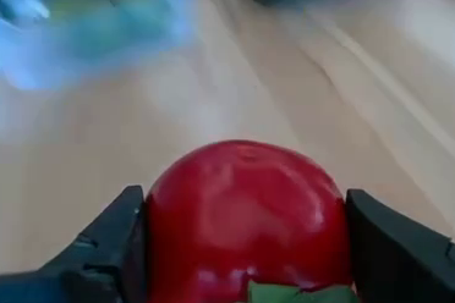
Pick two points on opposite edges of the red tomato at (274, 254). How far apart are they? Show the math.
Physical size ≈ 4.8 cm
Opposite edges: (152, 254), (347, 254)
Size in the image = 347 − 152 = 195 px
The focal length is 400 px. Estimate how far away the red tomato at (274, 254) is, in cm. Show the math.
Depth = focal length × physical size / size in the image = 400 × 4.8 / 195 = 9.8 cm
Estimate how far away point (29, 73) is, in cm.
35.4
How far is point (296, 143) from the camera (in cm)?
26.9
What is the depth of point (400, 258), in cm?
8.0
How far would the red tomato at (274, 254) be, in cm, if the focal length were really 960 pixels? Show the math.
Depth = focal length × physical size / size in the image = 960 × 4.8 / 195 = 23.6 cm
